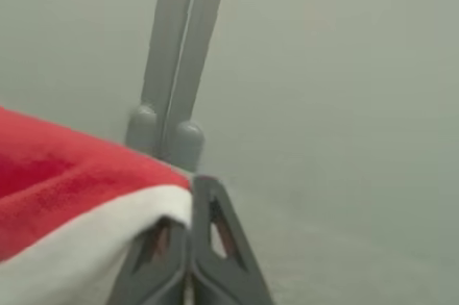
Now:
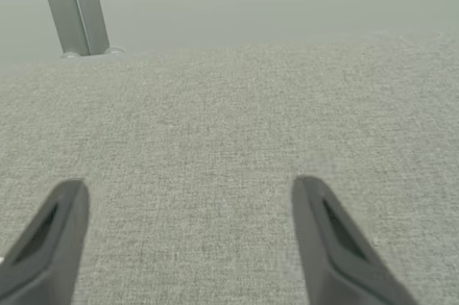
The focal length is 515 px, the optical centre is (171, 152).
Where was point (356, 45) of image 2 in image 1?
out of view
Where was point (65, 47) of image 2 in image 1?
[144, 96]
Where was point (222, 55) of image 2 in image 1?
[328, 270]
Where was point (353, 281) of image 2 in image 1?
on the gripper
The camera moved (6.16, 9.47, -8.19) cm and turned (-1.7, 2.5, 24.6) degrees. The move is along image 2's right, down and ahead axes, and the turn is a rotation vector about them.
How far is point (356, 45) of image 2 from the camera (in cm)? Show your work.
Same point in image 1: out of view, so can't triangulate
Estimated depth ≈ 38.7 cm
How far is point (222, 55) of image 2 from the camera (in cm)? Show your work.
Same point in image 1: (328, 270)
Lens distortion: small
With the camera's turn undone = (328, 270) rotated by (1.7, -2.5, -24.6) degrees = (335, 183)
Shift in y = 183 − 55 = 128 px
Pixels from centre = 183 − 152 = 31 px
Depth = (focal length × move down − pixels from centre × move ahead) ÷ shift = (515 × 9.47 − 31 × (-8.19)) ÷ 128 = (4877.05 − (-253.89)) ÷ 128 = 5130.94 ÷ 128 = 40.1 cm
